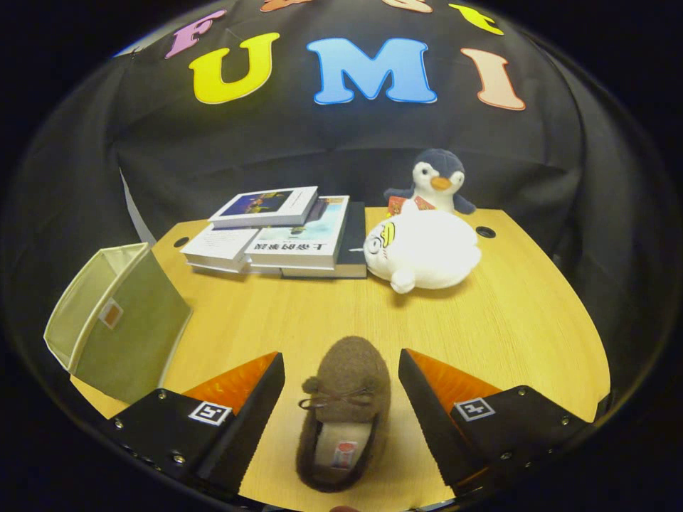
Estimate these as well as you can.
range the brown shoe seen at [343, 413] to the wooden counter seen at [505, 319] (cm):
30.2
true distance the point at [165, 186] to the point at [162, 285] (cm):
69.7
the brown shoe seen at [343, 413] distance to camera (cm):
17.8
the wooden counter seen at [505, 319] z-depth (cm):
30.2
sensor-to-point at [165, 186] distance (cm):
70.9
